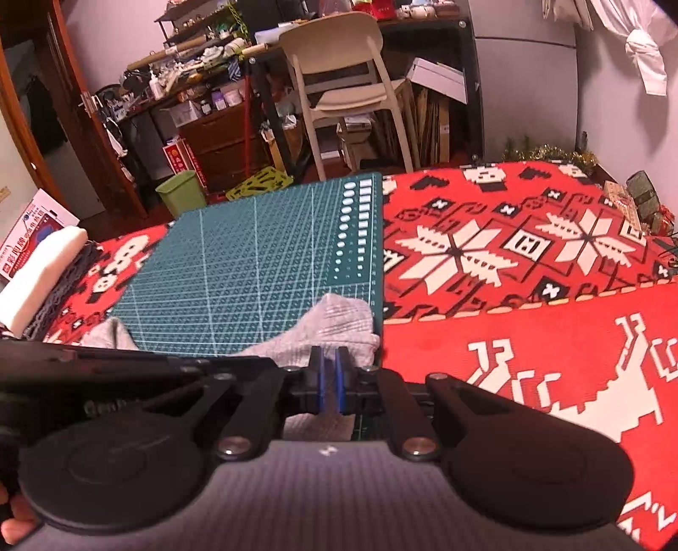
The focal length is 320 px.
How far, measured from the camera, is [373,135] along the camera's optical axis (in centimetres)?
138.2

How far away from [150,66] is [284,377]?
222.1 centimetres

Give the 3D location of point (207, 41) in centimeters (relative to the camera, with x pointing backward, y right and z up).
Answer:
(-137.1, -70.5, 139.3)

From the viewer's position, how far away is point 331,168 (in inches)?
64.83

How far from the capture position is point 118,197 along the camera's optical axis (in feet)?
6.90

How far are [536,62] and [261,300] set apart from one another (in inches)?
55.86

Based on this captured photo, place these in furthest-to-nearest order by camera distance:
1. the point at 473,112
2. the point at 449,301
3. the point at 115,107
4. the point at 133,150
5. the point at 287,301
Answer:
the point at 133,150 → the point at 115,107 → the point at 473,112 → the point at 287,301 → the point at 449,301

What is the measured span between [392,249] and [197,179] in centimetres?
162.3

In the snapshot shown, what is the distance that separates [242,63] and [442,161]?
110.7 centimetres

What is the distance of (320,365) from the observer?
0.11 metres

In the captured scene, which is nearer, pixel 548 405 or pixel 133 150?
pixel 548 405

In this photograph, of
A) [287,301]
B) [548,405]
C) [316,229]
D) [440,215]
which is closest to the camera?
[548,405]

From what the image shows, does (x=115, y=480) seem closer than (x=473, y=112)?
Yes

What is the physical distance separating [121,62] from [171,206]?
135.2cm

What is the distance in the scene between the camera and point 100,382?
6.8cm

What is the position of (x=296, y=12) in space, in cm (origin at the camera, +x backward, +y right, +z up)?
(-119.8, -15.6, 137.0)

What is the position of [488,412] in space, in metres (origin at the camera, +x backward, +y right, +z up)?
(-0.066, 0.041, -0.034)

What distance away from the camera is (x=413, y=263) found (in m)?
0.24

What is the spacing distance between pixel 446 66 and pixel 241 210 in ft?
4.13

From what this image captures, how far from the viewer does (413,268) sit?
9.21 inches

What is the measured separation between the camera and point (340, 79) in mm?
1437

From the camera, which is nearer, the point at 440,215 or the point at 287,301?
the point at 287,301

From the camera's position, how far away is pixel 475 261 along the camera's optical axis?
0.727 ft
